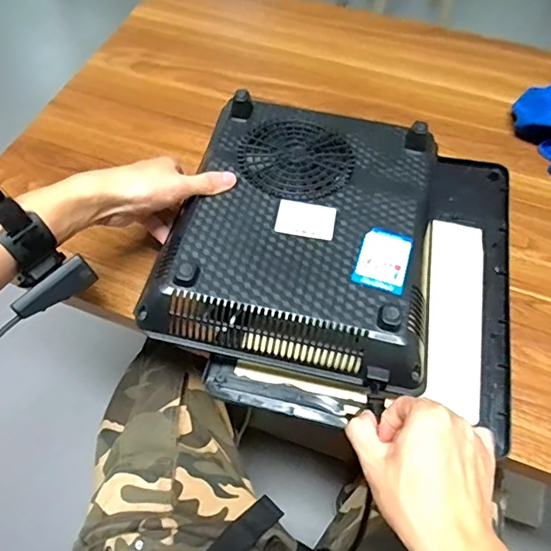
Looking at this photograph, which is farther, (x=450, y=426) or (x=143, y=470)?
(x=143, y=470)

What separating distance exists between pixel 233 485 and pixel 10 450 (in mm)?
285

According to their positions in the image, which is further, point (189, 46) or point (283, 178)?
point (189, 46)

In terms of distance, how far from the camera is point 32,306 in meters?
0.421

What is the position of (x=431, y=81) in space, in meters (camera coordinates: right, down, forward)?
(0.213, -0.265, 0.695)

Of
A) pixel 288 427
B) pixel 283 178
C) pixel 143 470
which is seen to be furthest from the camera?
pixel 288 427

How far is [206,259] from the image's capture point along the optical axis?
45.7cm

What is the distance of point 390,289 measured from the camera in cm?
45.0

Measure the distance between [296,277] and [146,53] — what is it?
475mm

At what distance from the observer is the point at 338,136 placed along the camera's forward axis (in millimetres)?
570

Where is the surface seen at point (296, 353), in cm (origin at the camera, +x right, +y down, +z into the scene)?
(1.8, 6.8, 44.4)

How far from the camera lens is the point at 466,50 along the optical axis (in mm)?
744

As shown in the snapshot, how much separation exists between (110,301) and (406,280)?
304 millimetres

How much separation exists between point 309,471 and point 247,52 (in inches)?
31.59

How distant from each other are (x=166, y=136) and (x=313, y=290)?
33.2 cm

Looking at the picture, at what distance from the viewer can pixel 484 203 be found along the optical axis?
588 millimetres

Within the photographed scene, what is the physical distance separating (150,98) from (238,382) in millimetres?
417

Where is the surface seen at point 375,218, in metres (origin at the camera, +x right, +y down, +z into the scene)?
(0.099, -0.056, 0.498)

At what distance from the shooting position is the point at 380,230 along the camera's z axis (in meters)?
0.485

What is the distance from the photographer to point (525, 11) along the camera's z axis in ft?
7.546

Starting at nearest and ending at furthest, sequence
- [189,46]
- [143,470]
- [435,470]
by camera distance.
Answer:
[435,470]
[143,470]
[189,46]

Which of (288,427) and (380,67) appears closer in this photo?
(380,67)

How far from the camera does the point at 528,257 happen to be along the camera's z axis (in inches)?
21.96
